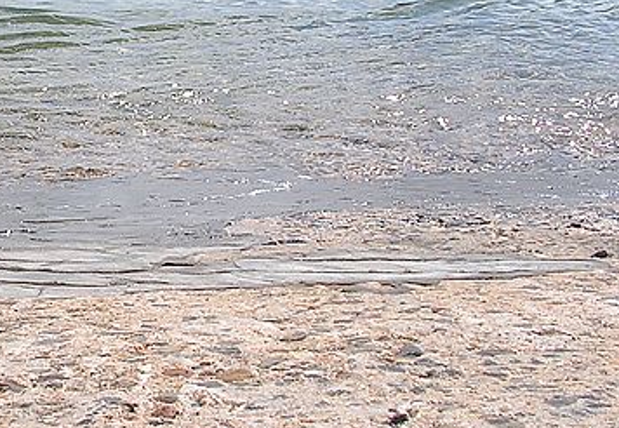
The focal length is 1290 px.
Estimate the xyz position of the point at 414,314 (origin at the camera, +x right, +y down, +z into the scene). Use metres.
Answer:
(0.19, 0.19, 2.48)

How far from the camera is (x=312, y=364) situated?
7.00ft

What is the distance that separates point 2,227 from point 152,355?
1.19 m

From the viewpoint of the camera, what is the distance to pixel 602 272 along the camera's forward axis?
2.95 meters

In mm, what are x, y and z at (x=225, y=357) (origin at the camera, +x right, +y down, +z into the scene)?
(-140, 237, 2150)

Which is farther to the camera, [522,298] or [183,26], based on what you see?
[183,26]

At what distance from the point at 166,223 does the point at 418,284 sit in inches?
31.6

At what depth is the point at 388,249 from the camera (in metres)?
3.02

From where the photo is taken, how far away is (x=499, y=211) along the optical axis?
352 centimetres

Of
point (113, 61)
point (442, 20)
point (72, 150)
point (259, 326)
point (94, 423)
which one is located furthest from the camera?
point (442, 20)

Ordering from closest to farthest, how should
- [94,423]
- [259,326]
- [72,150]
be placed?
1. [94,423]
2. [259,326]
3. [72,150]

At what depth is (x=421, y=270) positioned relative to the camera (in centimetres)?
285

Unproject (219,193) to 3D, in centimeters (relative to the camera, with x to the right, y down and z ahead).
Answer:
(-25, -5, 355)

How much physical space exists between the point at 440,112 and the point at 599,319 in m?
2.11

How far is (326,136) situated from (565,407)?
2.28 metres

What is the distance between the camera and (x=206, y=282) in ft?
9.00

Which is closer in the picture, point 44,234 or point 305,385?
point 305,385

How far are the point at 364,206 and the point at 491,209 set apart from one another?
0.34 m

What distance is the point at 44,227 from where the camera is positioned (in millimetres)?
3205

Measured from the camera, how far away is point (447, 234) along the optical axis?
10.7 feet

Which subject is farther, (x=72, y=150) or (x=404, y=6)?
(x=404, y=6)

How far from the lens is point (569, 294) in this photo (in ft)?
8.85

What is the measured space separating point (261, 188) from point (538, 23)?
2774mm
